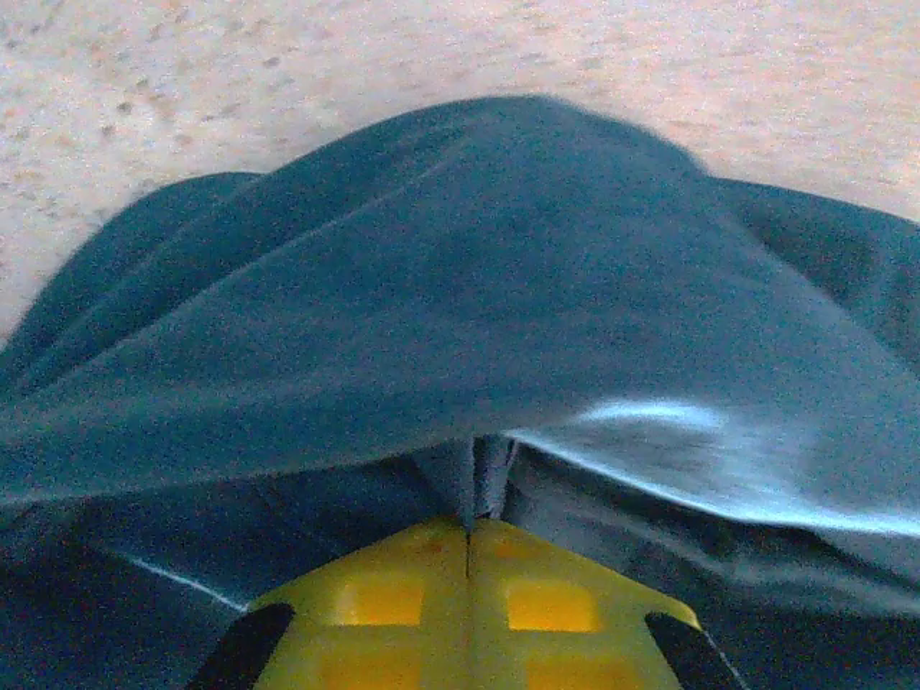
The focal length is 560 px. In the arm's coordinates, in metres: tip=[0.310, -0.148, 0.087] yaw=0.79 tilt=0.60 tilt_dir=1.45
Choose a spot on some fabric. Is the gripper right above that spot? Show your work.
Fabric: at (503, 308)
Where the gripper would land: (376, 465)
Offset right in the picture ≈ 0.028 m
Offset up in the picture ≈ 0.038 m
Picture right, in the arm's axes = (cos(yaw), sin(yaw)) = (cos(0.79), sin(0.79)) = (0.704, 0.710)
Picture up, in the arm's axes = (-sin(yaw), cos(yaw)) = (-0.710, 0.704)
Move = offset right · picture right + offset up · picture up = 0.028 · (0.704, 0.710) + 0.038 · (-0.710, 0.704) = (-0.007, 0.047) m
New position = tip + move = (0.310, -0.148) + (-0.007, 0.047) = (0.303, -0.101) m
Length of the move = √((-0.007)² + 0.047²) = 0.048 m
Lined up (within 0.02 m)? 0.048 ≥ 0.02, so no
